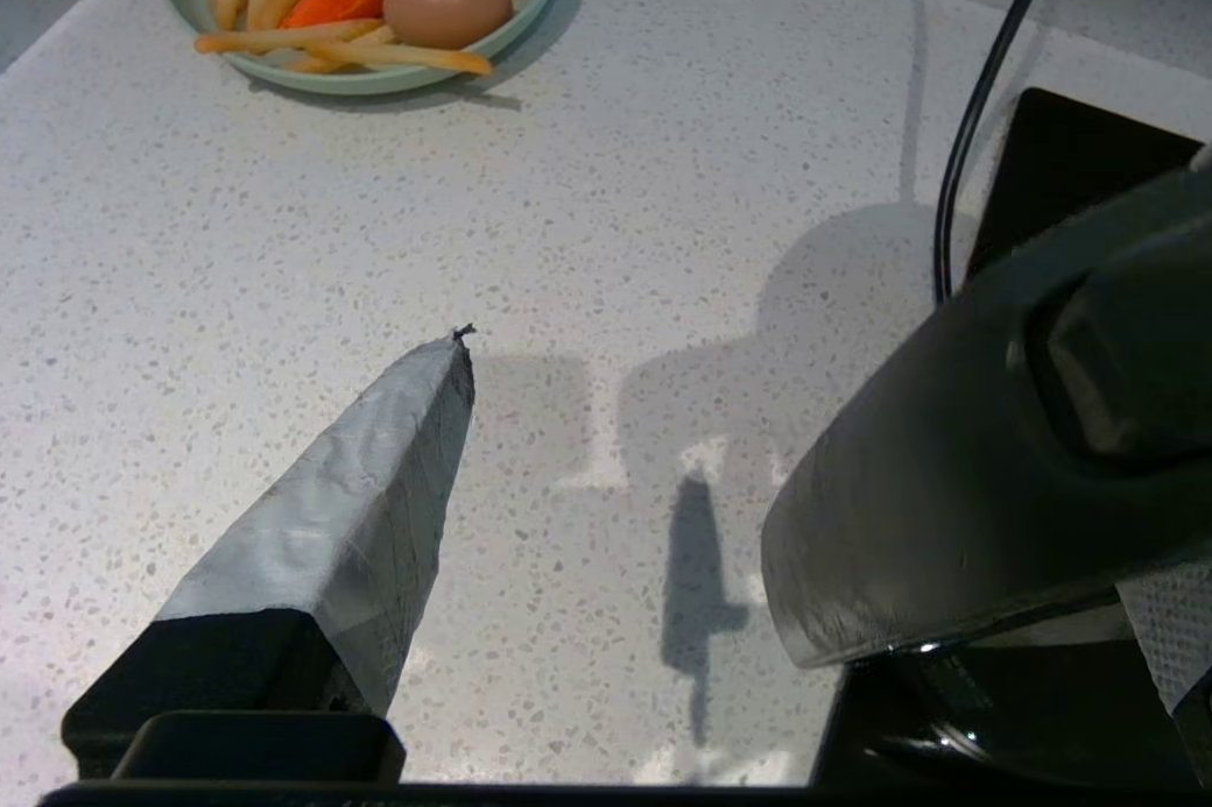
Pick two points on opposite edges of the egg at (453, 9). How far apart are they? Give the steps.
Actual span ~ 6.0 cm
Endpoints: (383, 9), (514, 9)
Span in pixels = 514 - 383 = 131 px
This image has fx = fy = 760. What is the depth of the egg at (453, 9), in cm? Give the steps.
Distance = focal length * actual span / span in pixels = 760 * 6.0 / 131 = 34.8 cm
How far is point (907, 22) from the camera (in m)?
0.42
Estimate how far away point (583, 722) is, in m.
0.27
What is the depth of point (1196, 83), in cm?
39.6
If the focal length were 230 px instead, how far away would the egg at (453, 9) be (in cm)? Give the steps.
Distance = focal length * actual span / span in pixels = 230 * 6.0 / 131 = 10.5 cm
